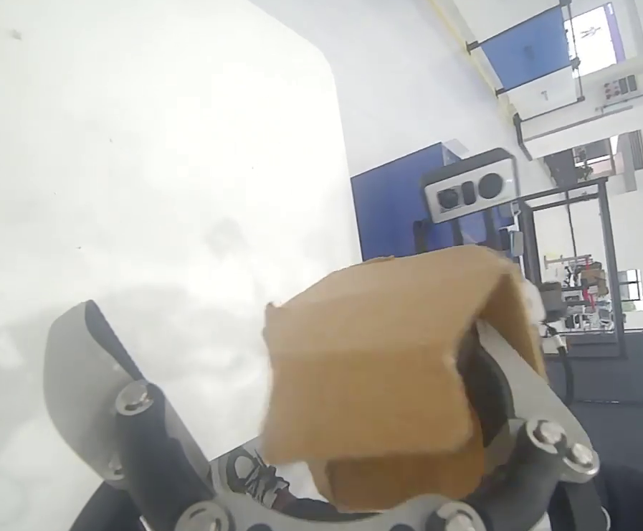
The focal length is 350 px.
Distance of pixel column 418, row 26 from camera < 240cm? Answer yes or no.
no
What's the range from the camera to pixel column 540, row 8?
366.6cm
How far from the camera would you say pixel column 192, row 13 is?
44.8cm
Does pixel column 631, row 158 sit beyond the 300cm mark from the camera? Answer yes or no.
yes
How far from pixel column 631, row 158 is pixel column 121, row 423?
795.2cm
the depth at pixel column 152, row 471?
6.2cm
